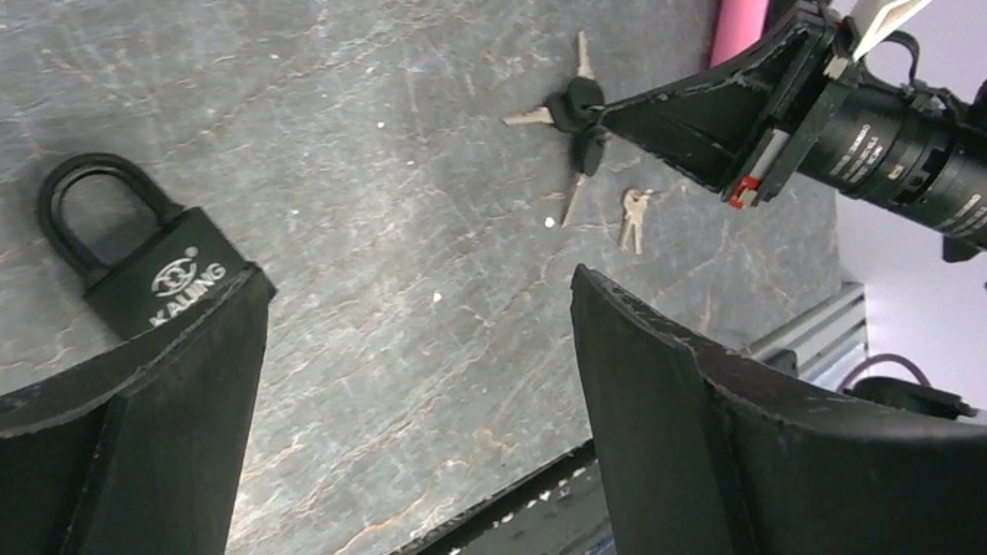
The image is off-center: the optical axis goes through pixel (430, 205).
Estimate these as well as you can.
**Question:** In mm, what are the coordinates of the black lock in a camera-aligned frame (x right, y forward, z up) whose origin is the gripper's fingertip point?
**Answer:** (-100, 78, -12)

